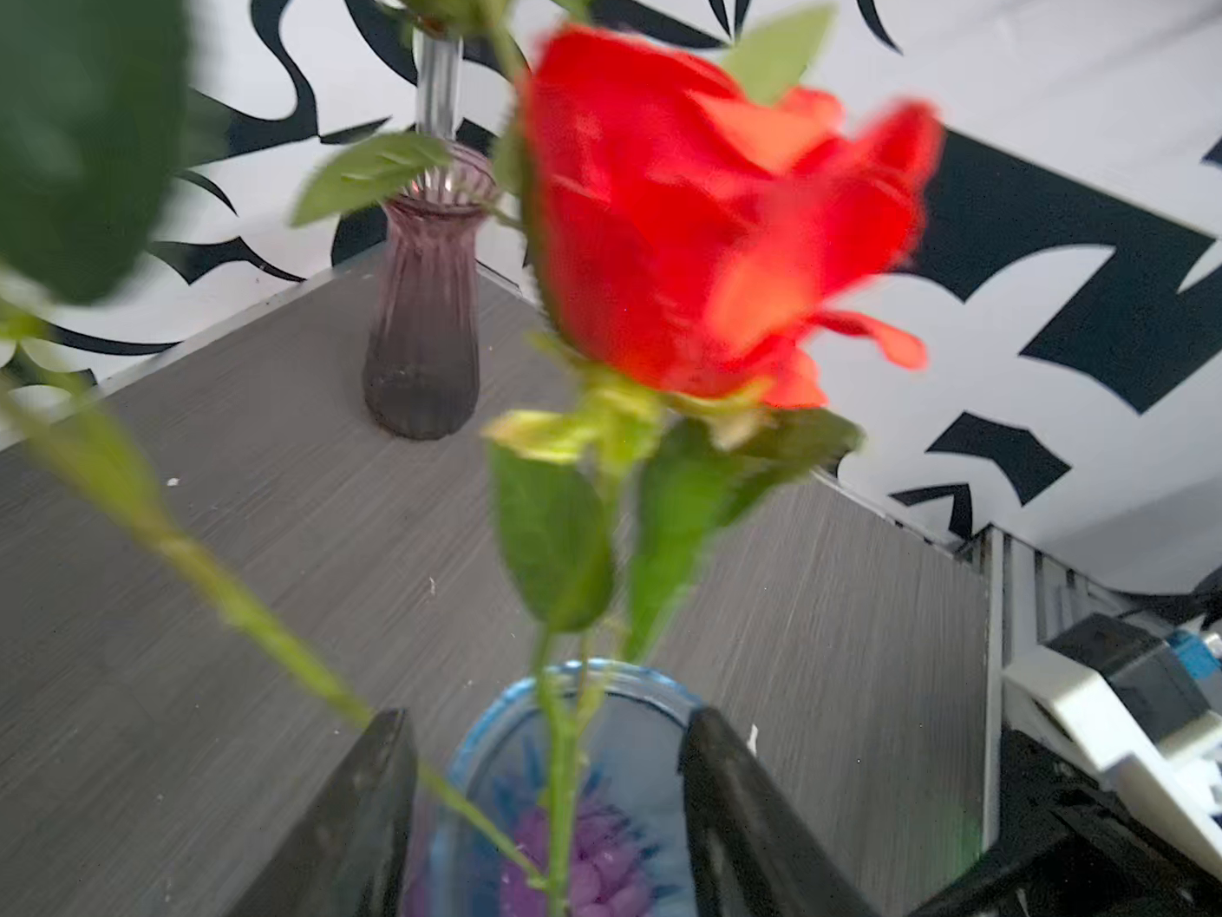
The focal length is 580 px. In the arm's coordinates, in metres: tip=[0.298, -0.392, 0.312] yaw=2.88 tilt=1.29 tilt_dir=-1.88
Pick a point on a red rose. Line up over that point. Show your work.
Red rose: at (721, 213)
Going straight down, the gripper lands: below the image
Gap right in the image ≈ 0.015 m
Gap up in the image ≈ 0.044 m
Image right, in the arm's axes = (cos(yaw), sin(yaw)) = (cos(2.88), sin(2.88)) = (-0.966, 0.259)
Image up, in the arm's axes = (-sin(yaw), cos(yaw)) = (-0.259, -0.966)
Move = gap right × image right + gap up × image up = 0.015 × (-0.966, 0.259) + 0.044 × (-0.259, -0.966) = (-0.026, -0.039) m
New position = tip + move = (0.298, -0.392) + (-0.026, -0.039) = (0.272, -0.431) m
Distance to move = √((-0.026)² + (-0.039)²) = 0.047 m
Lined up before moving (within 0.02 m)? 0.047 ≥ 0.02, so no
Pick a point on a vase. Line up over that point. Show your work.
Vase: at (420, 376)
Going straight down, the gripper lands: below the image
Gap right in the image ≈ -0.058 m
Gap up in the image ≈ 0.336 m
Image right, in the arm's axes = (cos(yaw), sin(yaw)) = (cos(2.88), sin(2.88)) = (-0.966, 0.259)
Image up, in the arm's axes = (-sin(yaw), cos(yaw)) = (-0.259, -0.966)
Move = gap right × image right + gap up × image up = -0.058 × (-0.966, 0.259) + 0.336 × (-0.259, -0.966) = (-0.031, -0.340) m
New position = tip + move = (0.298, -0.392) + (-0.031, -0.340) = (0.267, -0.732) m
Distance to move = √((-0.031)² + (-0.340)²) = 0.341 m
Lined up before moving (within 0.02 m)? 0.341 ≥ 0.02, so no
